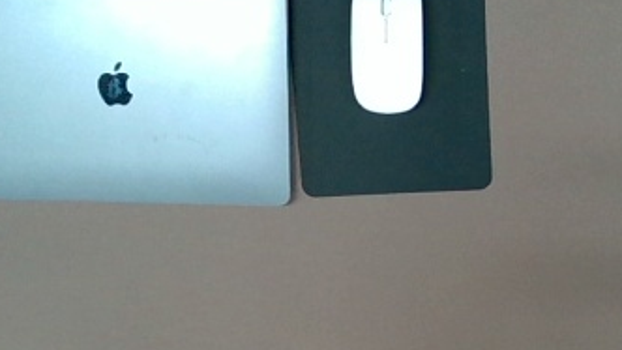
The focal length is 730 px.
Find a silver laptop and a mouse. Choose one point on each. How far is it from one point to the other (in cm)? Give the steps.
Silver laptop: pixel (115, 77), depth ≈ 61.6 cm
Mouse: pixel (388, 6), depth ≈ 58.3 cm
Gap in the image plane ≈ 23.9 cm
Depth gap = 61.6 − 58.3 = 3.3 cm
Total distance = √(gap in the image plane² + depth gap²) = √(23.9² + 3.3²) = 24.1 cm
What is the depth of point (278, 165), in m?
0.622
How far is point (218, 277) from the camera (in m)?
0.654
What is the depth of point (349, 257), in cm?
64.3
